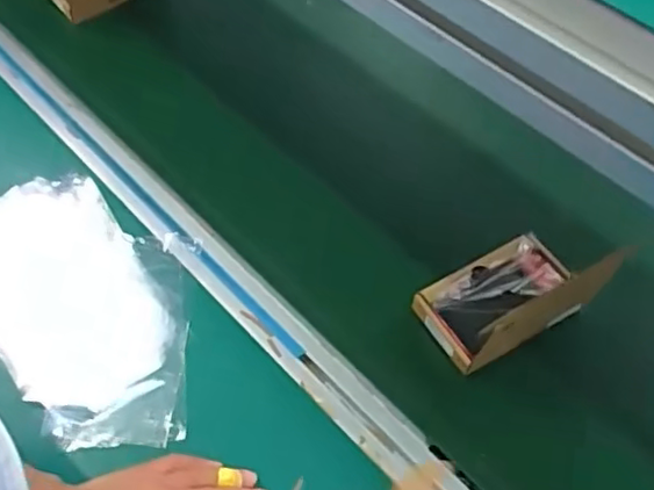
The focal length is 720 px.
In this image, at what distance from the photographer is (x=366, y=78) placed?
33.13 inches

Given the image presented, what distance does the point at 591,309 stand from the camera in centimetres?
70.2

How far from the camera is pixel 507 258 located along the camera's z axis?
2.189ft

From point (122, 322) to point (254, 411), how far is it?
0.153 metres

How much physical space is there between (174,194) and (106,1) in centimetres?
33.5

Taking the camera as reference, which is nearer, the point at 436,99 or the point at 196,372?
the point at 196,372

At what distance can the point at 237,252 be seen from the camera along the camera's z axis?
704 mm

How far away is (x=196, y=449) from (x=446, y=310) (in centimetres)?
24.6

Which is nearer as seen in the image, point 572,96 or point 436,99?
point 572,96

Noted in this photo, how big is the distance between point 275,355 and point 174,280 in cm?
12.2

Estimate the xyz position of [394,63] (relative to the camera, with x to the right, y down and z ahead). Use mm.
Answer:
(75, -203, 814)

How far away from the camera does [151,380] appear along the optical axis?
2.022 feet

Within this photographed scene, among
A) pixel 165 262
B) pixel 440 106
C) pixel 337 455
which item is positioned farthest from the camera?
pixel 440 106

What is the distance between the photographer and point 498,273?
65.9 cm

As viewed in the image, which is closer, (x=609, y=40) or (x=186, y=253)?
(x=609, y=40)

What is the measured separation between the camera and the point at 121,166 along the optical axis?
75.0 centimetres

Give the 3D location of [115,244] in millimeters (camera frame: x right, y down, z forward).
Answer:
(-208, -1, 699)

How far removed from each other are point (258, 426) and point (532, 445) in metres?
0.224

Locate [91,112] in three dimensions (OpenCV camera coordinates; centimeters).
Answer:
(-26.5, -15.0, 80.1)

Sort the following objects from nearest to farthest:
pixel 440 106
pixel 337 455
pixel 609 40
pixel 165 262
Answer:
1. pixel 609 40
2. pixel 337 455
3. pixel 165 262
4. pixel 440 106

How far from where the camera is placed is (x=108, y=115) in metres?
0.798

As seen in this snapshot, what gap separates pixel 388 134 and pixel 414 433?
35.4 centimetres

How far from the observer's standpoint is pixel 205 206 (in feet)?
2.424
